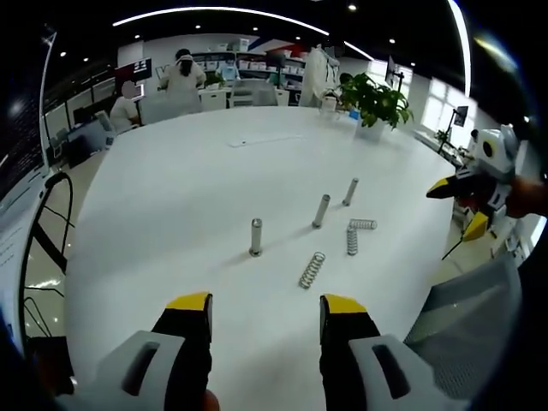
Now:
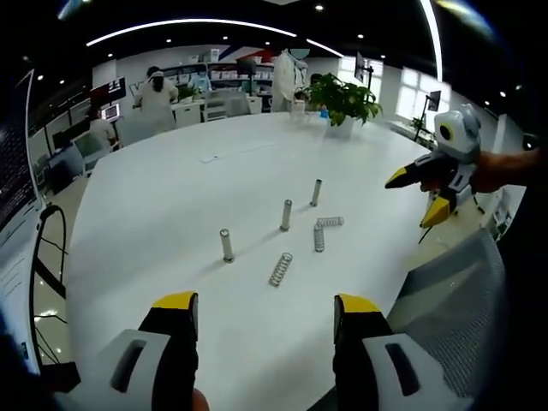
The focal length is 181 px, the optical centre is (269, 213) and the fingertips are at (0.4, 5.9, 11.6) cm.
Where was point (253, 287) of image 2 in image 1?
[280, 285]
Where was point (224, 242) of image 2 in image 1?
[254, 233]
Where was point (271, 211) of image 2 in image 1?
[303, 206]
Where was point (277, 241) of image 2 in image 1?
[309, 238]
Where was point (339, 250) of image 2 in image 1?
[371, 256]
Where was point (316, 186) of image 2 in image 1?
[351, 185]
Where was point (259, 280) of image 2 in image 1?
[287, 279]
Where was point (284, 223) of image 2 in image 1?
[317, 220]
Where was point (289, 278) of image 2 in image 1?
[320, 281]
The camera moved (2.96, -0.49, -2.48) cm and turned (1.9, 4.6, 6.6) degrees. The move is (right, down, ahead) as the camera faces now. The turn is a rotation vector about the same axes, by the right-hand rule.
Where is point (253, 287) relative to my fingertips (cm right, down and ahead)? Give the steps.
Same point in image 1: (280, 285)
Lens distortion: too large to triangulate
Depth ≈ 22.9 cm
Right of the camera ≈ -2.2 cm
Down from the camera ≈ 9.9 cm
From the fingertips = (right, down, depth) − fingertips = (-2.2, 9.9, 22.9) − (0.4, 5.9, 11.6) = (-2.6, 4.0, 11.3) cm
Is that point where the fingertips would close? no
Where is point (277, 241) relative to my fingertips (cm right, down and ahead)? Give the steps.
Same point in image 1: (309, 238)
Lens distortion: small
Corrected for the turn = (309, 238) rotated by (-1.9, -4.6, -6.6) degrees = (297, 240)
Parallax in x = 297 − 277 = 20 px
Pixels from centre = 297 − 269 = 28 px
Depth = (focal length × move right − pixels from centre × move ahead) / parallax = (181 × 2.96 − 28 × (-2.48)) / 20 = (535.76 − (-69.44)) / 20 = 605.2 / 20 = 30.3 cm
Right of the camera = (x − centre x) × depth / focal length = (277 − 269) × 30.3 / 181 = 1.3 cm
Down from the camera = (y − centre y) × depth / focal length = (241 − 213) × 30.3 / 181 = 4.7 cm
From the fingertips = (right, down, depth) − fingertips = (1.3, 4.7, 30.3) − (0.4, 5.9, 11.6) = (0.9, -1.2, 18.7) cm
Is that point where the fingertips would close? no
